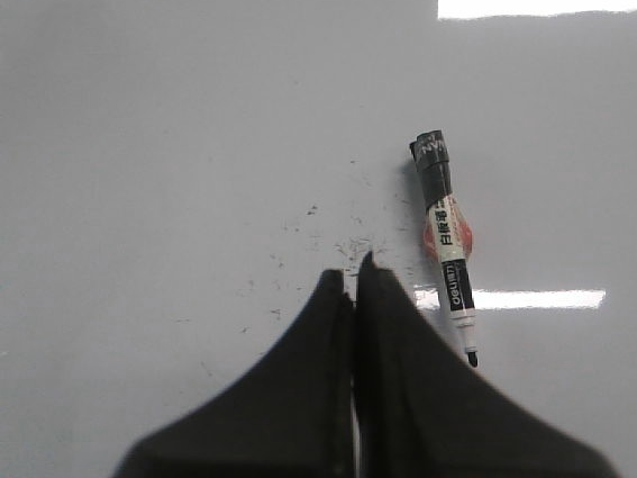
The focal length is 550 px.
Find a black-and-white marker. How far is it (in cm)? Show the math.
Position in the image: (448, 249)
Edges: (426, 133), (477, 349)
Apparent size = √((477 - 426)² + (349 - 133)²) = 222 px
Actual size ≈ 13.0 cm
Depth = focal length × actual size / apparent size = 550 × 13.0 / 222 = 32.2 cm
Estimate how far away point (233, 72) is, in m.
0.381
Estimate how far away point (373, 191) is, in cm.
35.5
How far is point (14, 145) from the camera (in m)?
0.374
